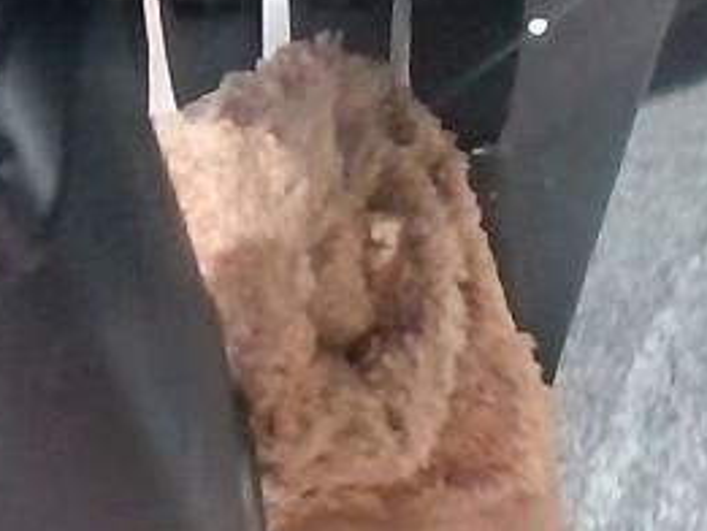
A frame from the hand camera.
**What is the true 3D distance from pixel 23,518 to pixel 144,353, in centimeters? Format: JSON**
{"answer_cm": 1.8}

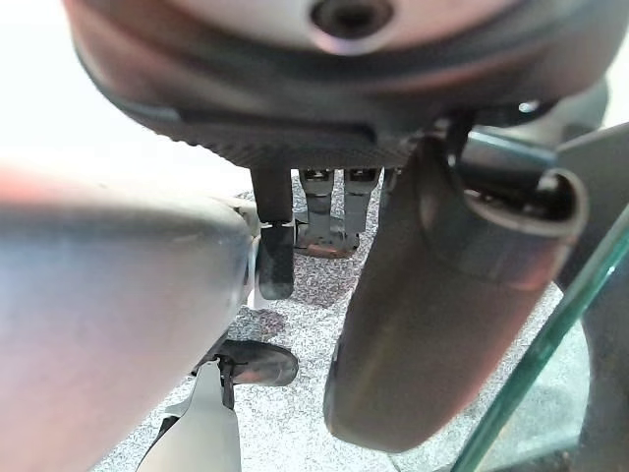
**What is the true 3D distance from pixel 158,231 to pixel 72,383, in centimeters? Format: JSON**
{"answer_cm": 3.7}

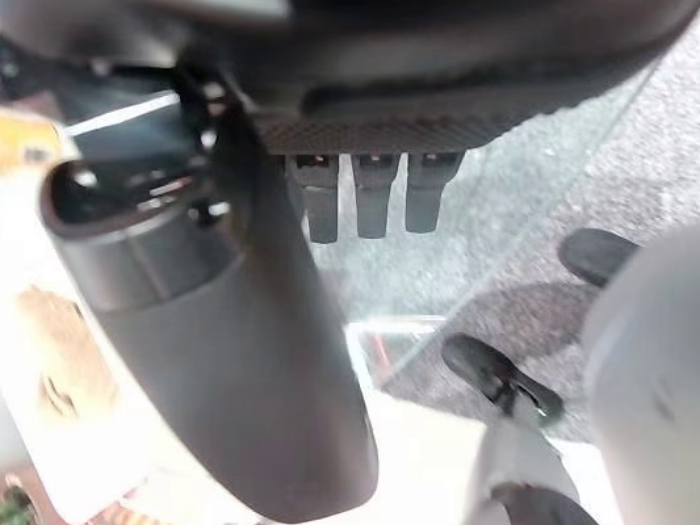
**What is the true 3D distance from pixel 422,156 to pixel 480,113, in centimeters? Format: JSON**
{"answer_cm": 3.8}

